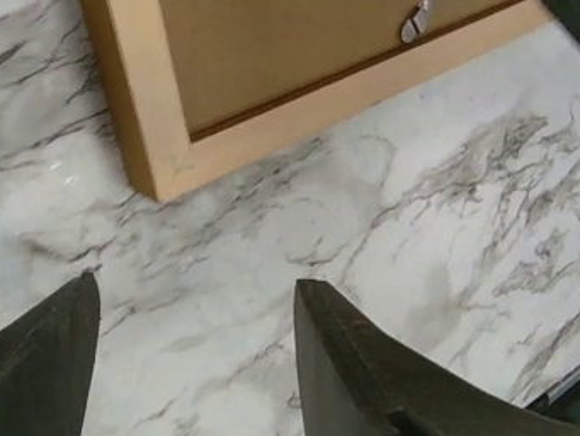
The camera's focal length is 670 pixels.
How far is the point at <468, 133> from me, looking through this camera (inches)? Its depth is about 13.0 in.
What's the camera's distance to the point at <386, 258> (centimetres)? Estimated at 31.9 cm.
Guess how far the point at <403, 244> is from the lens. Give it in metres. Looks like 0.325 m.
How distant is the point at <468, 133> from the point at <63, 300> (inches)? Best guess: 9.9 in.
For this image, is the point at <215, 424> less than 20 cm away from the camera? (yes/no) No.
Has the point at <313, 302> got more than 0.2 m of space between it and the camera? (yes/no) No.
